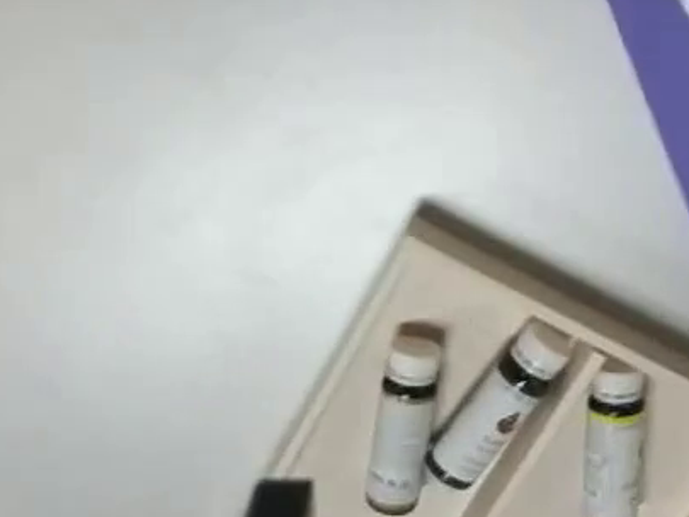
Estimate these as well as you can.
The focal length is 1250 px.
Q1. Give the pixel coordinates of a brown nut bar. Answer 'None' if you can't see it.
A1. None

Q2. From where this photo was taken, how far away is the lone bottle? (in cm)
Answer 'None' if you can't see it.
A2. approximately 52.1 cm

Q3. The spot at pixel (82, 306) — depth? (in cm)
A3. approximately 54.4 cm

